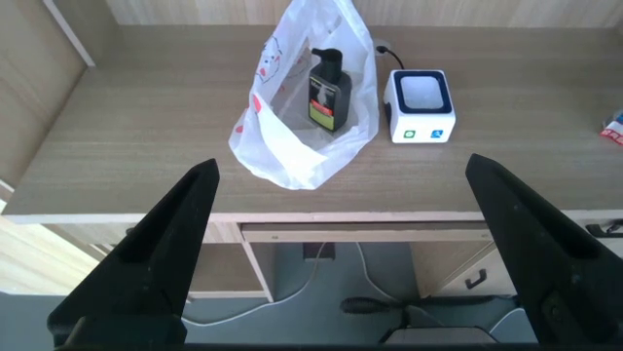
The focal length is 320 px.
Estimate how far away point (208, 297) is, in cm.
100.0
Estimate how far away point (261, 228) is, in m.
0.523
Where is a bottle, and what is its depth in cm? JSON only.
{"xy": [329, 81], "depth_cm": 44.4}
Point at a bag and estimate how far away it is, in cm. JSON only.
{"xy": [290, 152], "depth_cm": 40.1}
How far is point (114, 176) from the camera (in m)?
0.464
